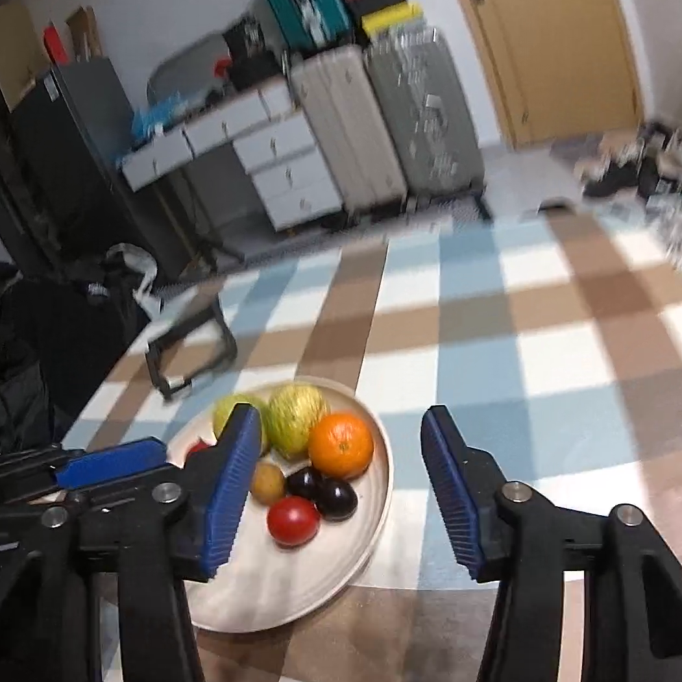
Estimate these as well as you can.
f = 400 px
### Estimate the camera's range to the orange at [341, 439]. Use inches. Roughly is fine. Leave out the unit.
9

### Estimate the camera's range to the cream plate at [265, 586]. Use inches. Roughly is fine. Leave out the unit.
8

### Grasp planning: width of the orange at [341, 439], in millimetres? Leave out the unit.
40

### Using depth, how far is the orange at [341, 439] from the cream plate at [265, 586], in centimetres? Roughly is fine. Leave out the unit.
11

